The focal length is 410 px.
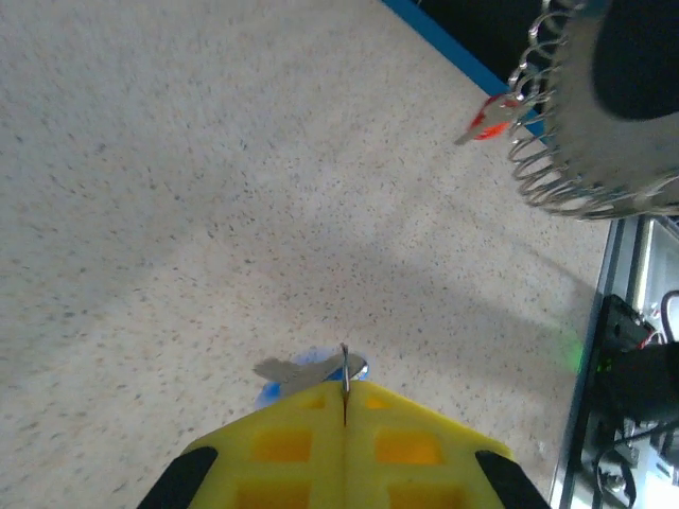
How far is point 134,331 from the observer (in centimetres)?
24.5

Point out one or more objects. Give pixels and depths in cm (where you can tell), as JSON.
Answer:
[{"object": "keyring", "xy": [493, 129]}, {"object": "blue key", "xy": [302, 370], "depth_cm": 27.4}]

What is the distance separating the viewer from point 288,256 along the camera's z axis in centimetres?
30.8

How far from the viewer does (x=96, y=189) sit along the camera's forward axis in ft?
0.89

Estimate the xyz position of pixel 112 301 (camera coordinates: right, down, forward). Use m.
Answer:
(-0.137, 0.029, 0.247)

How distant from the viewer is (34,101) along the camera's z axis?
0.28 metres

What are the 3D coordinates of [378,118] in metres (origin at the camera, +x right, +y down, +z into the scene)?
(0.039, -0.136, 0.414)

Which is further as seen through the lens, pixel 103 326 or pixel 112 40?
pixel 112 40

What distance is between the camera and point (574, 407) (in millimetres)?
358

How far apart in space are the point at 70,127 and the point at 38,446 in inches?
7.98

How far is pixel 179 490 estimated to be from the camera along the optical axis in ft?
0.17

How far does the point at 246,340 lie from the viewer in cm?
27.0

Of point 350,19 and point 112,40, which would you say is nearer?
point 112,40

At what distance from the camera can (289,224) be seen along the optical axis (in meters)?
0.32

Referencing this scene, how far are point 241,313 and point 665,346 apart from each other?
34.5 cm

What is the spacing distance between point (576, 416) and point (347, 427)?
36.9cm

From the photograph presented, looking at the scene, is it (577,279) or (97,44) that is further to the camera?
(577,279)

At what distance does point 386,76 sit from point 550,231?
0.806ft
